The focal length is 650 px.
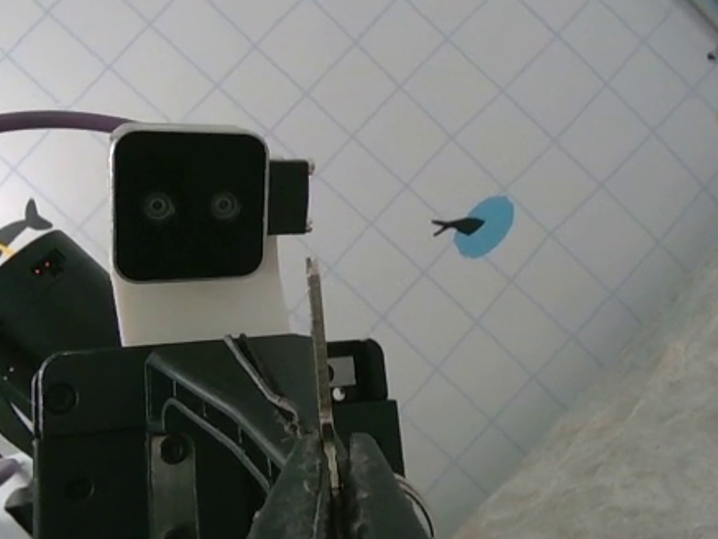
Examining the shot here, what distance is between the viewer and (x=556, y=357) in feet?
2.534

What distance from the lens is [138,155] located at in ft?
0.542

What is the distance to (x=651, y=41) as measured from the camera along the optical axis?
768mm

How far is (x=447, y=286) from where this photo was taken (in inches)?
29.51

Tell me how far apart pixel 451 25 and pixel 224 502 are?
2.239ft

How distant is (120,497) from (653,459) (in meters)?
0.512

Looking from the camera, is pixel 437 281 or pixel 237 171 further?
pixel 437 281

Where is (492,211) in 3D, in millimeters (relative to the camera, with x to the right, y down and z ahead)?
(153, -68, 752)

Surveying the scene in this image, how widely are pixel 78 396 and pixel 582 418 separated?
618mm

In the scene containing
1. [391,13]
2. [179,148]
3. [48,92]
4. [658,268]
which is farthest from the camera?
[658,268]

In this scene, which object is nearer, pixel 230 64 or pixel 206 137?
pixel 206 137

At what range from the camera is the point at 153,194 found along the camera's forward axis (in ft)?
0.556

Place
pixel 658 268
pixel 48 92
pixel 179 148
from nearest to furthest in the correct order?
pixel 179 148 → pixel 48 92 → pixel 658 268

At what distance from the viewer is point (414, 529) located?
0.067m

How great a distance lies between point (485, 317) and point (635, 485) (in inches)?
9.90

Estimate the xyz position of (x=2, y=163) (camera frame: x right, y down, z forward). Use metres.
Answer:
(-0.385, -0.114, 0.666)

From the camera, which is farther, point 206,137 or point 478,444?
point 478,444

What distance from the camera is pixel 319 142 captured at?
0.718 metres

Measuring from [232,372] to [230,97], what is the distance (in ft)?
1.974

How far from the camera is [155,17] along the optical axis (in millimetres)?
681

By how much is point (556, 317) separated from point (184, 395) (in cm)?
67.8

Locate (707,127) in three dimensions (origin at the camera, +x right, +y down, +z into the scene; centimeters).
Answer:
(41.9, -17.2, 78.5)

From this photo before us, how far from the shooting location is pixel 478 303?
2.480 feet
